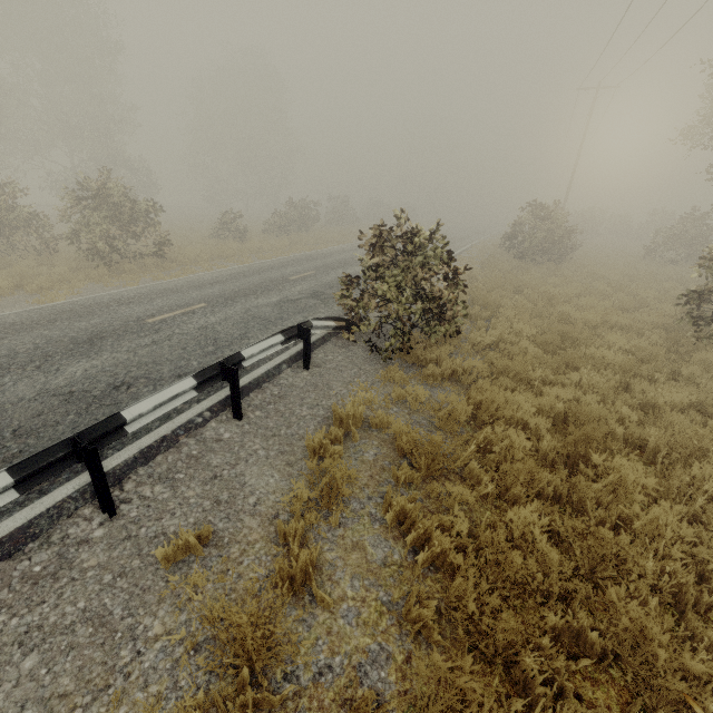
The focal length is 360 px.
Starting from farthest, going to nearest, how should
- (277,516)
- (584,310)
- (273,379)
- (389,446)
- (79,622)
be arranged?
(584,310) → (273,379) → (389,446) → (277,516) → (79,622)

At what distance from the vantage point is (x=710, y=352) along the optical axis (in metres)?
7.91

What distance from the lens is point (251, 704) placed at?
2.19 m

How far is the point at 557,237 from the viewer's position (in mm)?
19312

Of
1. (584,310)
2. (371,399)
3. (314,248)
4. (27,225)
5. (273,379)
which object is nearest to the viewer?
(371,399)

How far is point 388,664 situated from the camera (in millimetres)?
2662

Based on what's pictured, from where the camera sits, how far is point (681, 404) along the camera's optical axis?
6.12m

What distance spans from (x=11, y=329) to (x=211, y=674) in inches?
335

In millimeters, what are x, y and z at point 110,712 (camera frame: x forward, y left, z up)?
(2303, 1587, -2299)

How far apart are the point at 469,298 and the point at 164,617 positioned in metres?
12.3

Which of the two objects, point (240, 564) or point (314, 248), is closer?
point (240, 564)

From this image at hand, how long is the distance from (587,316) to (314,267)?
33.7ft

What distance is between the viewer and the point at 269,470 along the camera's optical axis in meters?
4.38

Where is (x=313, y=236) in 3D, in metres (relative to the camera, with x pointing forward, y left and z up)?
(28.48, 3.43, 9.57)

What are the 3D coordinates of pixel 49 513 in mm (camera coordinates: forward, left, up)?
(3525, 3035, -1548)

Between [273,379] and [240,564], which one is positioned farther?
[273,379]

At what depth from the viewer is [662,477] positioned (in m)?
4.39

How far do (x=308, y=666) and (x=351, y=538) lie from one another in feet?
3.66

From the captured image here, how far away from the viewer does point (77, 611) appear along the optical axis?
2.84 metres

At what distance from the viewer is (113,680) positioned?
2453mm

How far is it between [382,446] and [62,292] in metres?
11.9

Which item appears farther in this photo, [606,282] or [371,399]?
[606,282]
